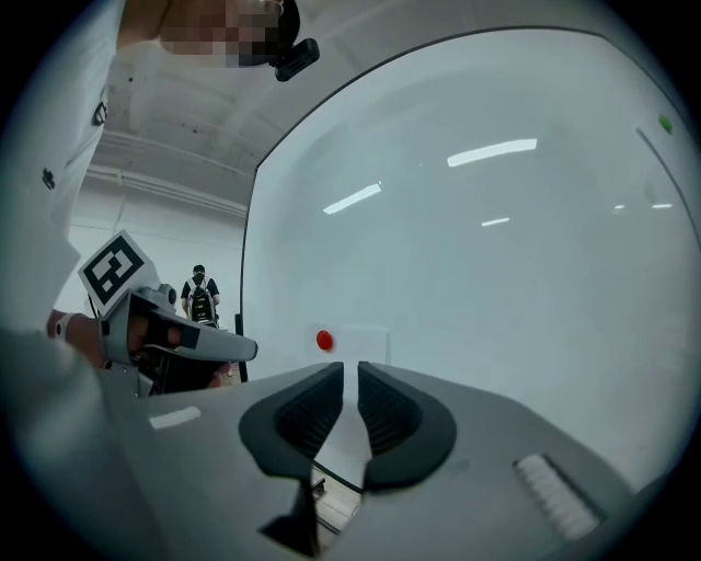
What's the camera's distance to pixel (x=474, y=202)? About 13 centimetres
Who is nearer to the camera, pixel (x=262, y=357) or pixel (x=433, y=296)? Pixel (x=433, y=296)
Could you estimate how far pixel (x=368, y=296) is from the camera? About 20 centimetres
